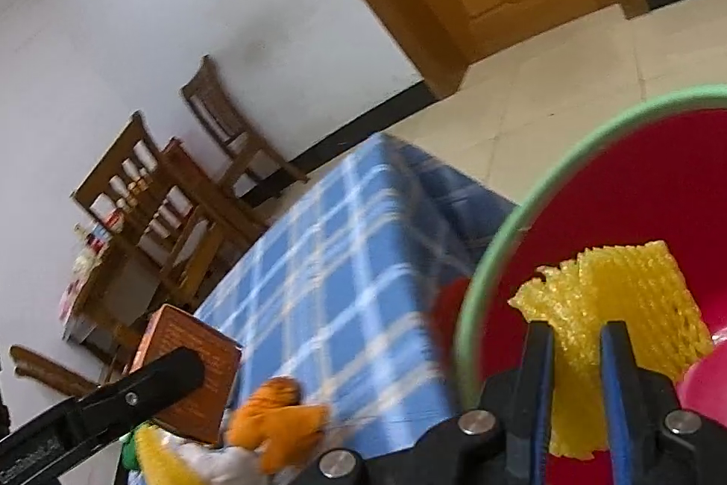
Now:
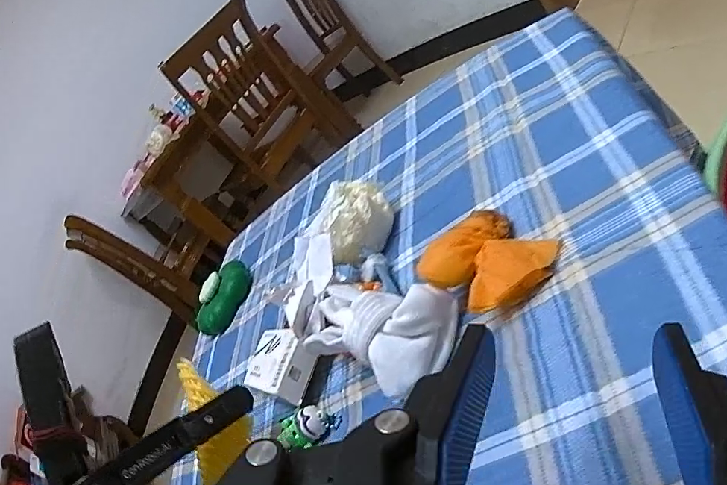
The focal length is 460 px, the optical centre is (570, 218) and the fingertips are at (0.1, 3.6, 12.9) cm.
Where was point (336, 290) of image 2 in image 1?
[183, 450]
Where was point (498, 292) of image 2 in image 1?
[280, 456]
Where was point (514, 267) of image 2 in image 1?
[290, 434]
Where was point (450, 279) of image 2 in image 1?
[250, 444]
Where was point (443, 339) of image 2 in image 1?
out of view
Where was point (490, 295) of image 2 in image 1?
[275, 459]
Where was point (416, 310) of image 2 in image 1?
[230, 470]
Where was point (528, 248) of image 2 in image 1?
[301, 415]
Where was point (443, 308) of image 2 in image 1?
[250, 468]
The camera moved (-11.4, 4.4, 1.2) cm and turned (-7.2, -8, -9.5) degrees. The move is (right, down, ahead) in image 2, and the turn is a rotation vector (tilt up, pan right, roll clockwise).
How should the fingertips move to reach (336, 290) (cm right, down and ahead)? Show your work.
Same point in image 1: (183, 450)
Lens distortion: too large to triangulate
Estimated depth ~ 22.7 cm
Right of the camera ~ -12.9 cm
Down from the camera ~ 3.9 cm
From the fingertips = (right, down, depth) - fingertips = (-12.9, 3.9, 22.7) - (0.1, 3.6, 12.9) = (-13.0, 0.3, 9.8) cm
Would the fingertips close on that exact spot? no
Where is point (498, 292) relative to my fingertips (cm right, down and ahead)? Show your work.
Same point in image 1: (280, 456)
Lens distortion: too large to triangulate
Estimated depth ~ 21.2 cm
Right of the camera = (x - centre x) * depth / focal length = (498 - 570) * 21.2 / 460 = -3.3 cm
Down from the camera = (y - centre y) * depth / focal length = (292 - 218) * 21.2 / 460 = 3.4 cm
From the fingertips = (right, down, depth) - fingertips = (-3.3, 3.4, 21.2) - (0.1, 3.6, 12.9) = (-3.4, -0.2, 8.3) cm
Would the fingertips close on that exact spot? no
